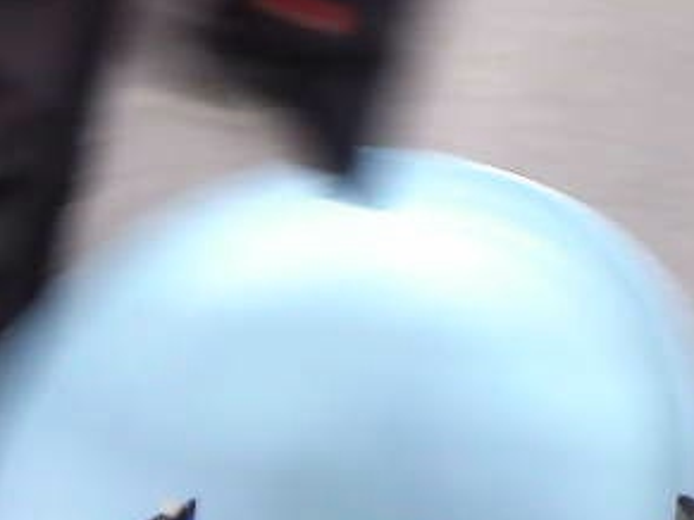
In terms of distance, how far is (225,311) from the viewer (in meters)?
0.362

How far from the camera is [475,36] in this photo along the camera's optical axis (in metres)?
0.362

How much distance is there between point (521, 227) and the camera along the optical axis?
0.334 m

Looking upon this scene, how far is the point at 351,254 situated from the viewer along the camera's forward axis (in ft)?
1.145

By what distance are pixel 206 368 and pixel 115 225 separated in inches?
3.00

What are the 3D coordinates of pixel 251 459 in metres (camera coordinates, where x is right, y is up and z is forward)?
(-0.031, -0.065, 0.351)

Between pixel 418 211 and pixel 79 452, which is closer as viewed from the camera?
pixel 418 211

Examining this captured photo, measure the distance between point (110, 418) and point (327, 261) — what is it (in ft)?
0.317

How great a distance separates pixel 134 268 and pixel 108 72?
83mm

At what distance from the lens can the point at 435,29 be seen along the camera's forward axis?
37.0cm

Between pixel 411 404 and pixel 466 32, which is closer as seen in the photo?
pixel 411 404

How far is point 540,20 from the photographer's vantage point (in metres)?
0.354

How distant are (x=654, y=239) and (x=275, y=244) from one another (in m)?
0.122

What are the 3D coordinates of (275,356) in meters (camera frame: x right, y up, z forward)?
(-0.023, -0.032, 0.355)

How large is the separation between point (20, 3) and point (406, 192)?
0.184m

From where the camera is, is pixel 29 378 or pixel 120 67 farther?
pixel 120 67

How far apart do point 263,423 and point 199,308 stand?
0.044m

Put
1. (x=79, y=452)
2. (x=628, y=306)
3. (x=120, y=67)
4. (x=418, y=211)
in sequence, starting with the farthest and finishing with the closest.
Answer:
(x=120, y=67) > (x=79, y=452) > (x=418, y=211) > (x=628, y=306)

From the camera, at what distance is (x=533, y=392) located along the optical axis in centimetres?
31.6

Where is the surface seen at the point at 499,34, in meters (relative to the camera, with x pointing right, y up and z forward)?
(0.051, 0.074, 0.359)

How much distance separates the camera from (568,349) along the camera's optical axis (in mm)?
314

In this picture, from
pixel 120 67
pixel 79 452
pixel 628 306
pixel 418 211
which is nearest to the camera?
pixel 628 306

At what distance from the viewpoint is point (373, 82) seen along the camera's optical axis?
37.0 cm
